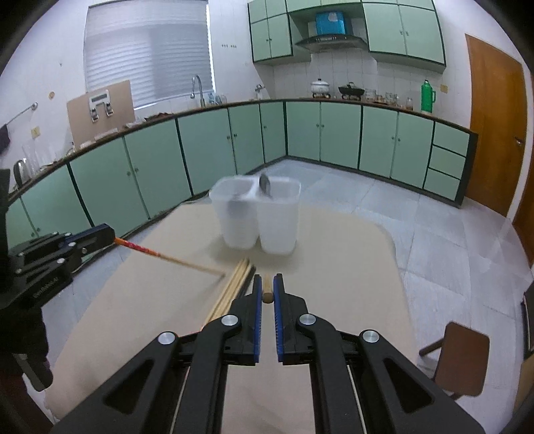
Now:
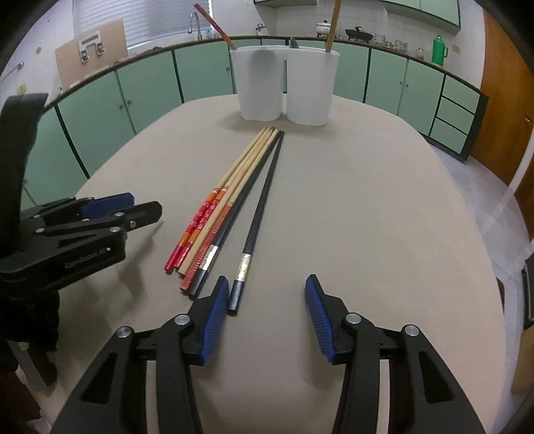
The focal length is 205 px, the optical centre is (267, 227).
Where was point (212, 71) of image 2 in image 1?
[213, 140]
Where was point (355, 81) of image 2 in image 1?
[350, 141]
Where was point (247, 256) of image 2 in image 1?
hidden
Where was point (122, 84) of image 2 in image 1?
[130, 151]
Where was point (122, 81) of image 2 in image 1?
[129, 148]
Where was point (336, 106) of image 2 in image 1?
[309, 220]
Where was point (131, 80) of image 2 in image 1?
[138, 147]
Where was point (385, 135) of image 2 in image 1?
[345, 255]
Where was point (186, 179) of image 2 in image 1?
[185, 311]
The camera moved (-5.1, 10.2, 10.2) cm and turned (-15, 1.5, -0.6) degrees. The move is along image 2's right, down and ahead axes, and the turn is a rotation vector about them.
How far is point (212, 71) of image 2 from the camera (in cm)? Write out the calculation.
Match in image 1: (213, 140)
Lens distortion: too large to triangulate
Estimated depth ≈ 124.1 cm
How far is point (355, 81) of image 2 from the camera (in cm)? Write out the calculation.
Match in image 1: (350, 141)
Lens distortion: too large to triangulate
Estimated depth ≈ 150.9 cm
